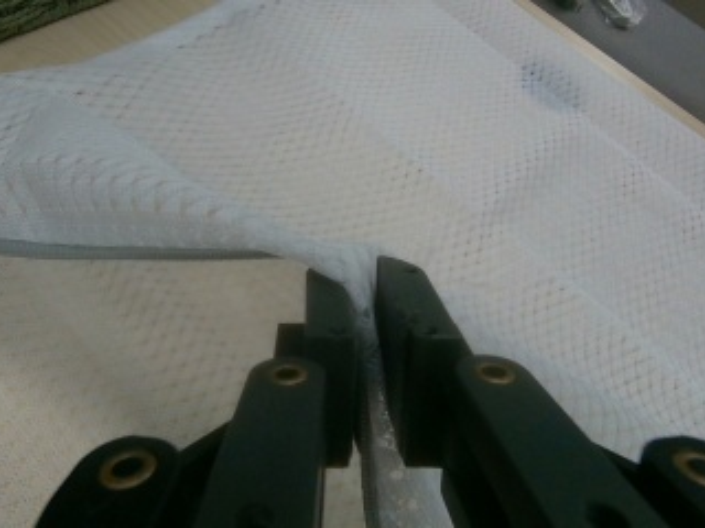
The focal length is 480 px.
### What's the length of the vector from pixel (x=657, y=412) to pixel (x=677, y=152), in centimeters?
approximately 19.5 cm

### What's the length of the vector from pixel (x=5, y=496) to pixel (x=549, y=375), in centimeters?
approximately 21.3 cm

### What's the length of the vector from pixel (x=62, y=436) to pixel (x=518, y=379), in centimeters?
approximately 15.1 cm

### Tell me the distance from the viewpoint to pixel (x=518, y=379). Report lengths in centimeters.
approximately 7.1 cm

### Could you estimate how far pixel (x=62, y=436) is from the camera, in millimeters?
approximately 152 mm

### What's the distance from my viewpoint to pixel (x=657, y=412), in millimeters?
approximately 227 mm

